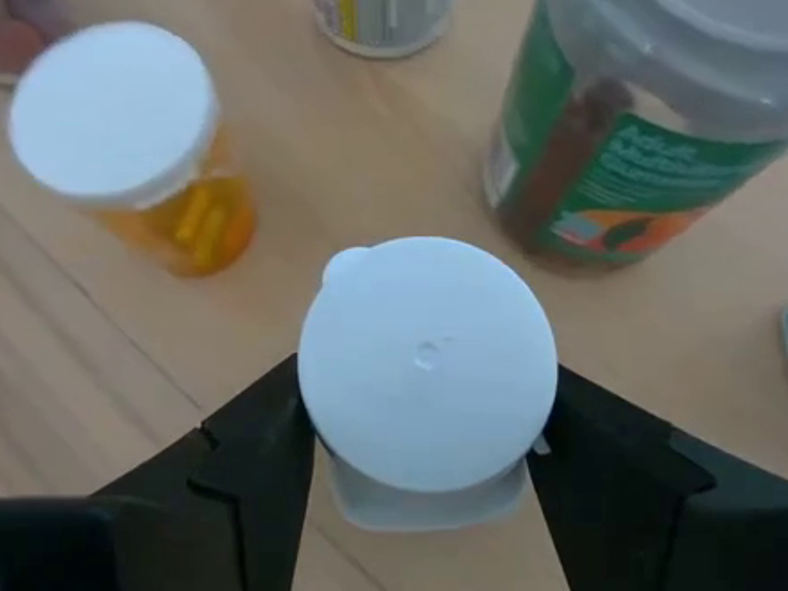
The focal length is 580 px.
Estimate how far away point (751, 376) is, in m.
0.172
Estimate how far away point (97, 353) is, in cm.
22.6
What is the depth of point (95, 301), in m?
0.187
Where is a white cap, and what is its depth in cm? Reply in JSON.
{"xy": [111, 126], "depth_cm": 12.8}
